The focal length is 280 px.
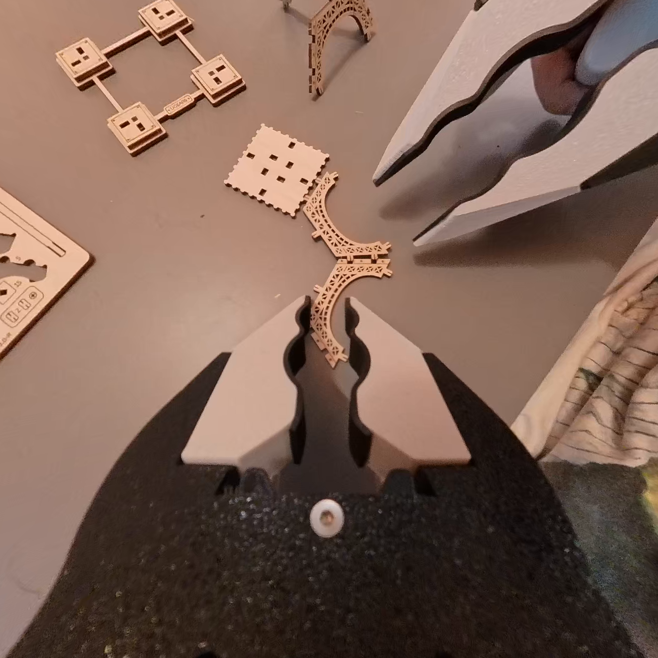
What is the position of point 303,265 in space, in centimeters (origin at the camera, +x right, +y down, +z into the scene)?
(-1.4, -3.6, 15.8)

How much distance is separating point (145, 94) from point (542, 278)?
268 millimetres

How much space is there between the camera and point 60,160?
0.16m

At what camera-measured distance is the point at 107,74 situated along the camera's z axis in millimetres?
174

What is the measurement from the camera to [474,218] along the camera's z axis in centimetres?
12.3

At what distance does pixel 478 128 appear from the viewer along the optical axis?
0.18 meters

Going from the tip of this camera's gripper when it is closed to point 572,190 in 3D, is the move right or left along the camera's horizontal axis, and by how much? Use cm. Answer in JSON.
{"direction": "right", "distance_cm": 9.5}

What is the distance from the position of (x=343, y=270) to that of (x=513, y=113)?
0.16m

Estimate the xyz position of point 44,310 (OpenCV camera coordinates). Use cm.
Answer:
(-15.2, -1.0, 14.7)

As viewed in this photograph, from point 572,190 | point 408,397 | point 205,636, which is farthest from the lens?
point 572,190

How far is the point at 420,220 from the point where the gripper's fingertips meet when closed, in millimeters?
76

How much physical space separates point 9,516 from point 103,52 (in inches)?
10.49

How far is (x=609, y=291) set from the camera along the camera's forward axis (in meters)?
0.18

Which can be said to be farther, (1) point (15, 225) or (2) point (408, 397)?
(1) point (15, 225)

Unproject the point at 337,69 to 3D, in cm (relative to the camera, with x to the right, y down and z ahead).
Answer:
(0.6, -17.1, 18.2)

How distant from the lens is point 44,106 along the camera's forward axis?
0.555 feet

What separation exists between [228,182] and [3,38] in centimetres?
17.9

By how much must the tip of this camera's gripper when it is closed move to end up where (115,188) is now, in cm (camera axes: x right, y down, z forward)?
(-12.5, -6.8, 0.9)

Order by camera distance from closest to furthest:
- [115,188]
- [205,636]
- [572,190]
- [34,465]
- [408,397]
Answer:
1. [205,636]
2. [408,397]
3. [572,190]
4. [34,465]
5. [115,188]

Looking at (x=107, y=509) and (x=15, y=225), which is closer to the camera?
(x=107, y=509)

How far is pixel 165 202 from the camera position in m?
0.16

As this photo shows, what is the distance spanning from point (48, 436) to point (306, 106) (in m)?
0.23

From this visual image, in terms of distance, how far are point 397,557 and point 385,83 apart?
243 mm

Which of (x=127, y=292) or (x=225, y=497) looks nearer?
(x=225, y=497)

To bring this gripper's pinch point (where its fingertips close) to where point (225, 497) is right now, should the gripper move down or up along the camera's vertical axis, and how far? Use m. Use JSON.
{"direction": "down", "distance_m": 0.047}

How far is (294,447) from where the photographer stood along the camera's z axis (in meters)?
0.07

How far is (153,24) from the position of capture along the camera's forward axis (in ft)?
0.58
